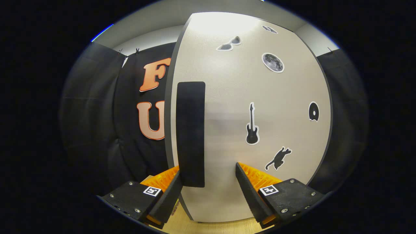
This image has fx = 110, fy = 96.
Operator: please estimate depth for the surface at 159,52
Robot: Measured from the camera, the surface at 159,52 is 25.5 in away.
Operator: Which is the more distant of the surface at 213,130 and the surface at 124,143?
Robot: Between the surface at 213,130 and the surface at 124,143, the object deeper in the scene is the surface at 124,143.
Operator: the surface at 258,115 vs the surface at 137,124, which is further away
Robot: In terms of distance to the camera, between the surface at 258,115 and the surface at 137,124 the larger belongs to the surface at 137,124.
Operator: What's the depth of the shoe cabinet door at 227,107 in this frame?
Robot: The shoe cabinet door at 227,107 is at a depth of 5.9 in.
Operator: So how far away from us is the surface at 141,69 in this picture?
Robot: The camera depth at the surface at 141,69 is 25.6 in.
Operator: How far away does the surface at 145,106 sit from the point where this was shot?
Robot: The surface at 145,106 has a depth from the camera of 26.0 in.
